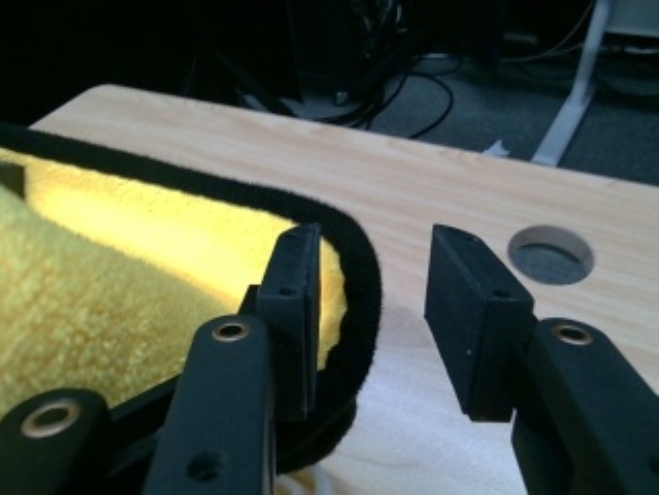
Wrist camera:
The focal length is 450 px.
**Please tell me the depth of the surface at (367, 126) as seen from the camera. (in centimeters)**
151.7cm

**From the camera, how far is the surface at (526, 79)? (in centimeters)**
157.3cm

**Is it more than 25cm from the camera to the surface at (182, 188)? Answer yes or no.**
no

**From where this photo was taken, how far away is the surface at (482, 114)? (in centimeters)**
146.5cm

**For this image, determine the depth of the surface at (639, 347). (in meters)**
0.224m

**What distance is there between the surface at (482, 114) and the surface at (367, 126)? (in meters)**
0.382m

